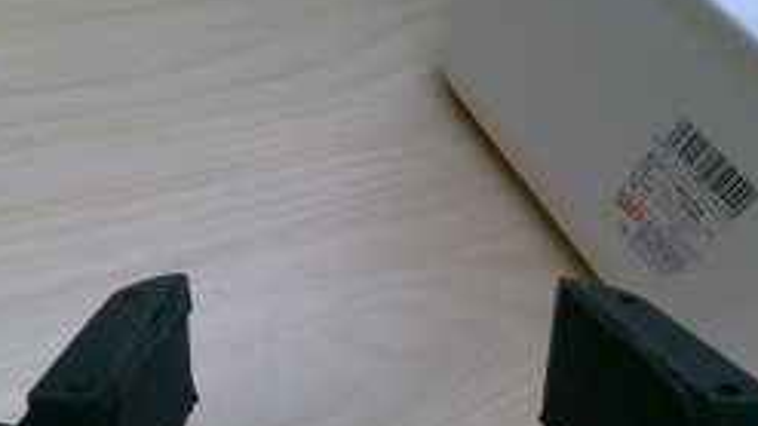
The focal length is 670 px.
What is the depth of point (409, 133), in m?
0.231
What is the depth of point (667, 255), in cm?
16.5
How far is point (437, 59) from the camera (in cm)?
25.6
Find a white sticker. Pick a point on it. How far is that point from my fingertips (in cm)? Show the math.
Where the fingertips would meet: pixel (372, 338), depth ~ 11.4 cm
White sticker: pixel (688, 194), depth ~ 15.4 cm
Forward = object depth - fingertip depth = 15.4 - 11.4 = 4.0 cm
Right of the fingertips ~ 7.7 cm
Down from the fingertips ~ -3.1 cm
Distance = sqrt(forward**2 + right**2 + down**2) = sqrt(4.0**2 + 7.7**2 + (-3.1)**2) = 9.2 cm
